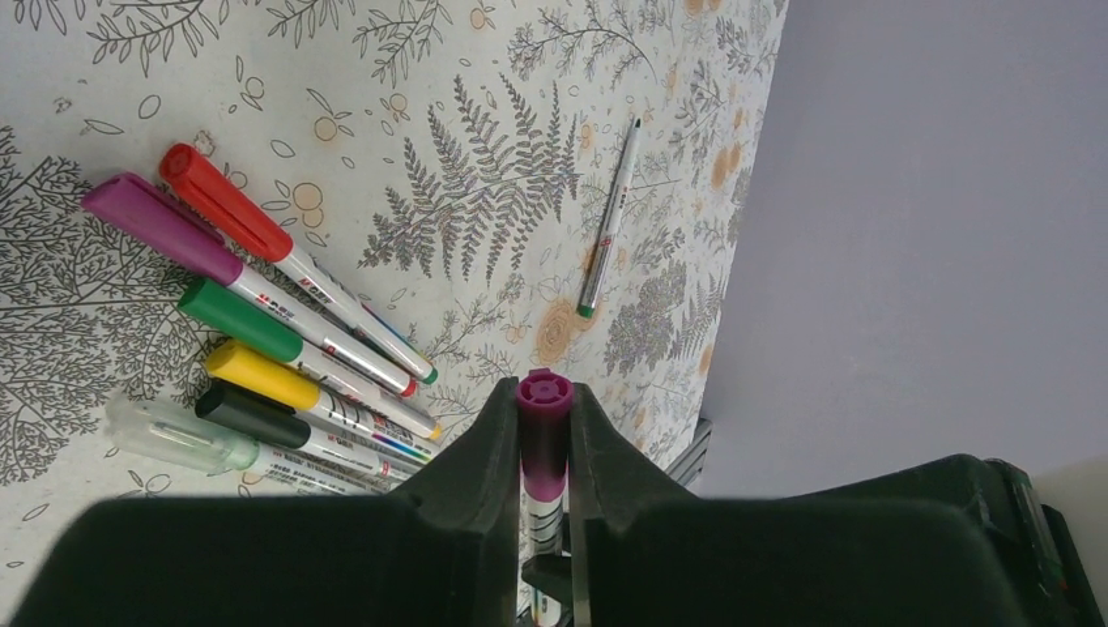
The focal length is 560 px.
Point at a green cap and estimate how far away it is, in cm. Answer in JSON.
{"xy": [209, 303], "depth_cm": 16.4}
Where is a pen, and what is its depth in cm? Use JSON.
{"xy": [201, 186], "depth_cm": 15.5}
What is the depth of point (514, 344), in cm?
32.8
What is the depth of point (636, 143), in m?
0.38
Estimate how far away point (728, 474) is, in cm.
79.8
